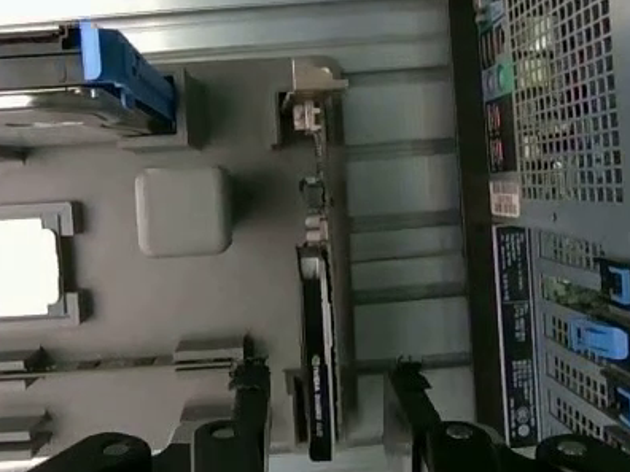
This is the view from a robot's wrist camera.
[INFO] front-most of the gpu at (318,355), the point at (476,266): the gpu at (318,355)
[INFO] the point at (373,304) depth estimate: 351 mm
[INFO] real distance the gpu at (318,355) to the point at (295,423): 58 mm
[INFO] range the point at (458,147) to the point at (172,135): 147 mm
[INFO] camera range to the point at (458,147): 329 mm
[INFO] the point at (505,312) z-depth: 336 mm
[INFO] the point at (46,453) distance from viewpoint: 340 mm
